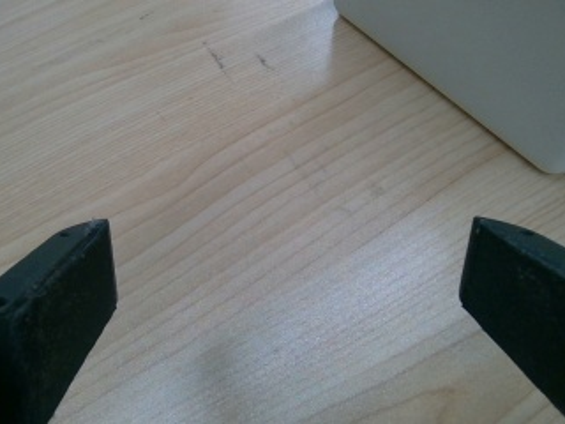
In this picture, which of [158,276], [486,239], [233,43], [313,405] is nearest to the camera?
[486,239]

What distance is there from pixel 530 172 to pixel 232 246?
12.8cm

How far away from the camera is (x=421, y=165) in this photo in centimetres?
17.5

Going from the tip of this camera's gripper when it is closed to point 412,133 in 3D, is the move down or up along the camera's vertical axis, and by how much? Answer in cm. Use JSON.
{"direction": "up", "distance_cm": 4.4}

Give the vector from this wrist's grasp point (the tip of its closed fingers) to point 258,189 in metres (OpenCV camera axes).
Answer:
(-0.010, -0.018, 0.061)

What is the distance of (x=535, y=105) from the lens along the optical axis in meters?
0.150

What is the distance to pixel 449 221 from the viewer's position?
16.1 centimetres

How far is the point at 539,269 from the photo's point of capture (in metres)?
0.076

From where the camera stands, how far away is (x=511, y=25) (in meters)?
0.140

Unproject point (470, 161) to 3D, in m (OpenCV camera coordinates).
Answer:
(0.080, -0.022, 0.173)

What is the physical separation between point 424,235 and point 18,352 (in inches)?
5.59

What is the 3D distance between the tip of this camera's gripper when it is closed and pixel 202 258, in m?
0.059

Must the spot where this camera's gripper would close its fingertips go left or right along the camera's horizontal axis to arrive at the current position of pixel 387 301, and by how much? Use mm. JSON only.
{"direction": "right", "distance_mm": 40}

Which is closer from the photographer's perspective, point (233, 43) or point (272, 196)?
point (272, 196)

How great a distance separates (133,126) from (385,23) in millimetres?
141

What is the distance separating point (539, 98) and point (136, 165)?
172 millimetres

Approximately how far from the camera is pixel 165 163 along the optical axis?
0.187 m

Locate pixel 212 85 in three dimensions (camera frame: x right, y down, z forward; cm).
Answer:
(-3.9, -7.1, 21.1)

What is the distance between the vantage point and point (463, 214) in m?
0.162

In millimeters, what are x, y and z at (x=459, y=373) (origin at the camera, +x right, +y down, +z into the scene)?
(59, 54, 134)

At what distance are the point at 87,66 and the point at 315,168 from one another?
0.535 feet

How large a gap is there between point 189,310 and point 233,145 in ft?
0.271

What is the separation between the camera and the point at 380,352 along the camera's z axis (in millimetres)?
139

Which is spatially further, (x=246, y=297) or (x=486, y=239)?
(x=246, y=297)

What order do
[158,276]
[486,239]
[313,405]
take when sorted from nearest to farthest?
[486,239], [313,405], [158,276]

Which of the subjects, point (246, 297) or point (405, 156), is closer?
point (246, 297)

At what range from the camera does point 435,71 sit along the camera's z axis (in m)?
0.186
